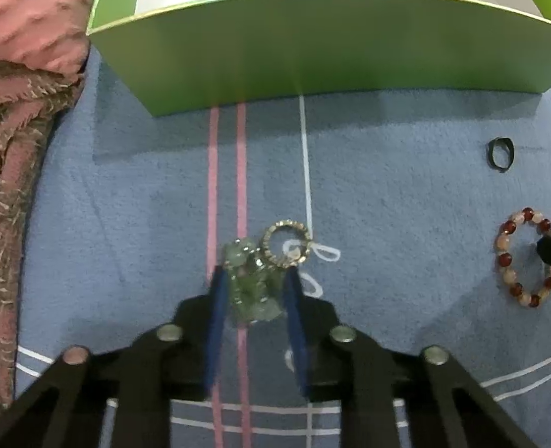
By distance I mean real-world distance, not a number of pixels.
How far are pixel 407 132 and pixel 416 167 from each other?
2.0 centimetres

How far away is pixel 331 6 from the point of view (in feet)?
0.285

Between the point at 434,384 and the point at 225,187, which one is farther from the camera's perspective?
the point at 225,187

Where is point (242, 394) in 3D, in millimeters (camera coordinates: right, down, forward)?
(-14, 82, 132)

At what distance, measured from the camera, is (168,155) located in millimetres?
148

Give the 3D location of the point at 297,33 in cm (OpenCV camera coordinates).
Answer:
(0.9, -7.1, 10.1)

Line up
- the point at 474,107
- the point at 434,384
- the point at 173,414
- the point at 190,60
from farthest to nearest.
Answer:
the point at 474,107, the point at 173,414, the point at 190,60, the point at 434,384

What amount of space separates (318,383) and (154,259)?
102 millimetres

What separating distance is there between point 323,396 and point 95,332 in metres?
0.125

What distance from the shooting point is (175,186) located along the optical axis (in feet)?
0.479

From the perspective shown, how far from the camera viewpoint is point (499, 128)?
0.149 meters

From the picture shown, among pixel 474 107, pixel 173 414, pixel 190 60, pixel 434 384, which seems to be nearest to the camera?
pixel 434 384

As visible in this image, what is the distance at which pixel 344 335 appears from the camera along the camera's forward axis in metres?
0.080

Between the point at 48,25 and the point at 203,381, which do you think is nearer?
the point at 203,381

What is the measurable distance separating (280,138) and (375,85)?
0.059 meters

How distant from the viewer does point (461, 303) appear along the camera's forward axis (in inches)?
5.35

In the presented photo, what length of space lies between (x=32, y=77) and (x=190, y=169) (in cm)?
12.3

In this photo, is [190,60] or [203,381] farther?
[190,60]

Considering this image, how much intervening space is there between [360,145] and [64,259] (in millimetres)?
168

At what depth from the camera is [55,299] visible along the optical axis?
0.138 m

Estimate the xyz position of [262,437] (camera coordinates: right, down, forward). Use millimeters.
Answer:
(-4, 107, 129)

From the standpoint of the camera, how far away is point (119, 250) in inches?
5.58

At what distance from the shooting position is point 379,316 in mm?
136
